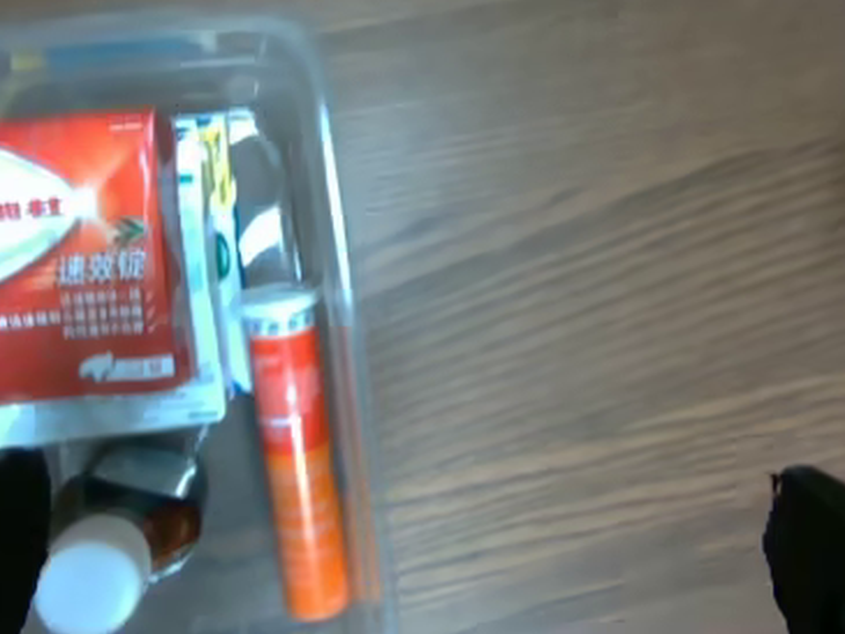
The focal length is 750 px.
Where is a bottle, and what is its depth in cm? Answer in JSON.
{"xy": [103, 561], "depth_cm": 21.4}
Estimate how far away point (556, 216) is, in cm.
36.5
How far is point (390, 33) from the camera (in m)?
0.354
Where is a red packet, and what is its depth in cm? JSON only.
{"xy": [59, 260], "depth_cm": 22.8}
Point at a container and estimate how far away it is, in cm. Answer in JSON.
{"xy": [272, 68], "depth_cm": 34.4}
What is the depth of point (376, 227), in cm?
34.9
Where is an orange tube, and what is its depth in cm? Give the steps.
Pixel: (299, 456)
Endpoints: (264, 458), (333, 448)
Size in pixels = √((333 − 264)² + (458 − 448)²) = 70 px
Physical size ≈ 2.7 cm
Depth = focal length × physical size / size in pixels = 750 × 2.7 / 70 = 28.9 cm
